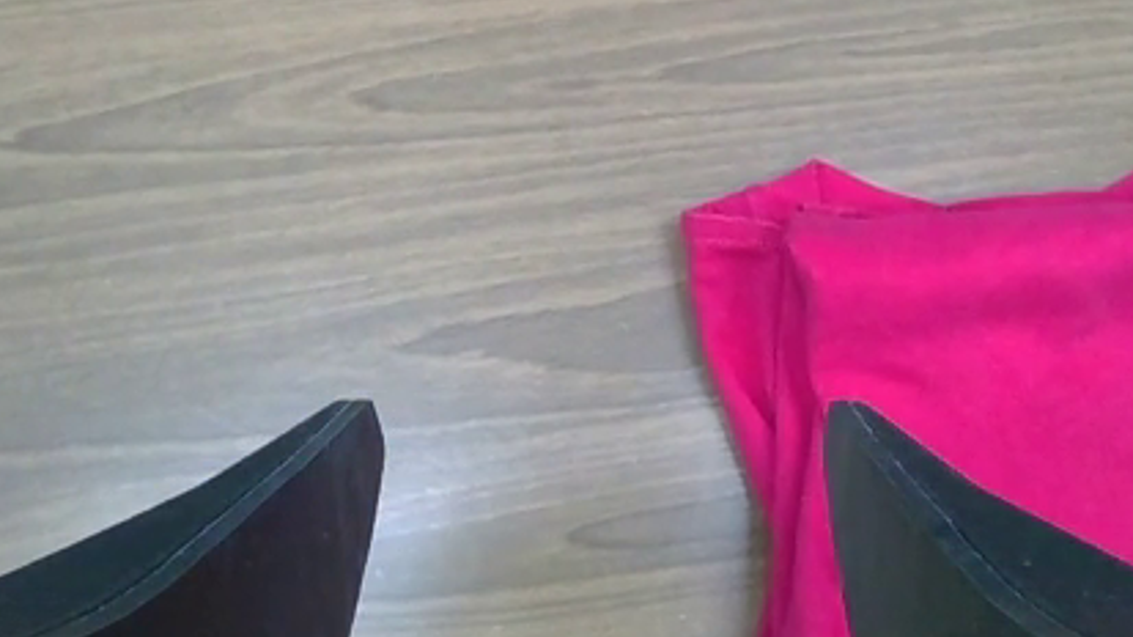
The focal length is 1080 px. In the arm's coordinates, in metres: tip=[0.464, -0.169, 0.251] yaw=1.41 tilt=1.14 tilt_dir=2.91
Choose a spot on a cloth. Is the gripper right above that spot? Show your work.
Cloth: at (1115, 350)
Spot straight below the gripper: (535, 517)
Gap right in the picture ~ 0.201 m
Gap up in the picture ~ 0.056 m
Picture right, in the arm's axes = (cos(yaw), sin(yaw)) = (cos(1.41), sin(1.41)) = (0.160, 0.987)
Picture up, in the arm's axes = (-sin(yaw), cos(yaw)) = (-0.987, 0.160)
Move = gap right * picture right + gap up * picture up = 0.201 * (0.160, 0.987) + 0.056 * (-0.987, 0.160) = (-0.023, 0.207) m
Goal = tip + move = (0.464, -0.169) + (-0.023, 0.207) = (0.441, 0.038) m
Length of the move = sqrt((-0.023)**2 + 0.207**2) = 0.208 m
Lined up (within 0.02 m)? 0.208 >= 0.02, so no
